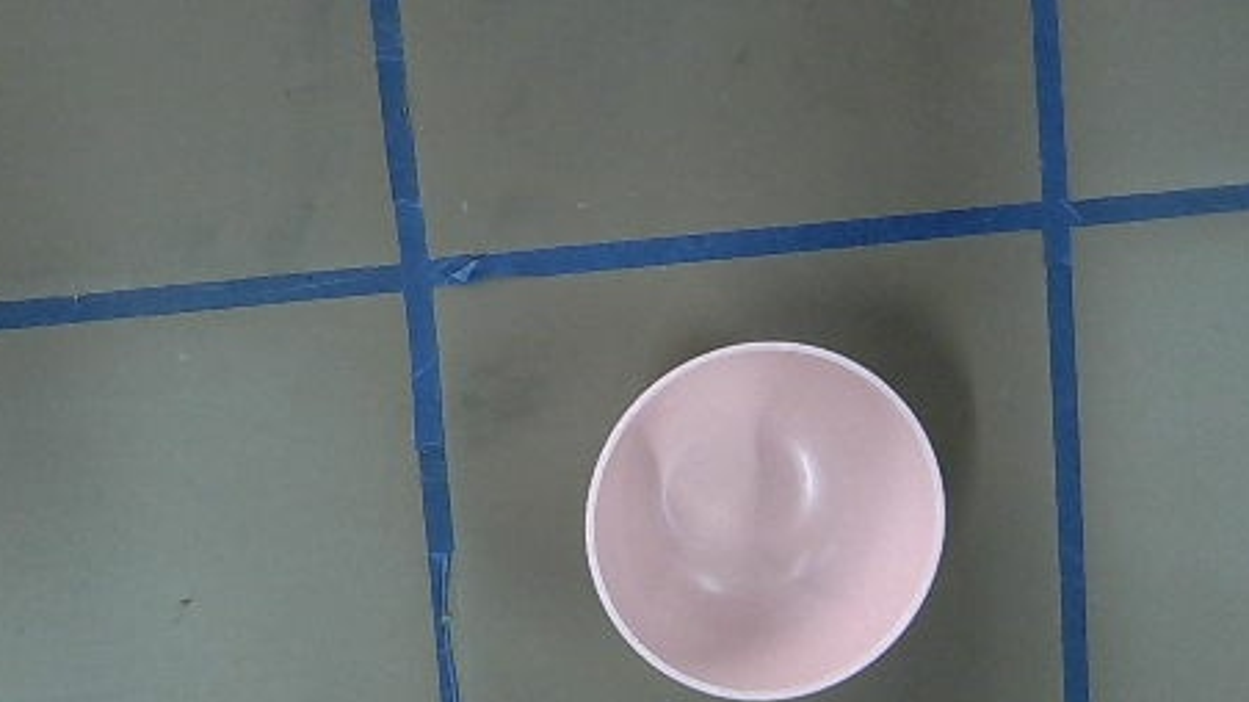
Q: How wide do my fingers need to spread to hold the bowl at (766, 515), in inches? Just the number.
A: 4.6
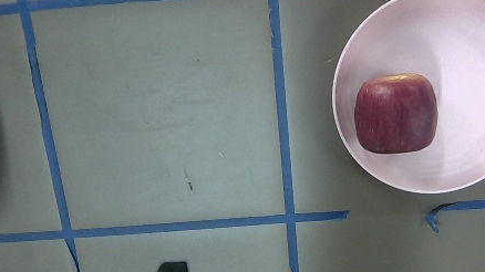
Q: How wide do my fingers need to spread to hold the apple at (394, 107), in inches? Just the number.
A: 2.8
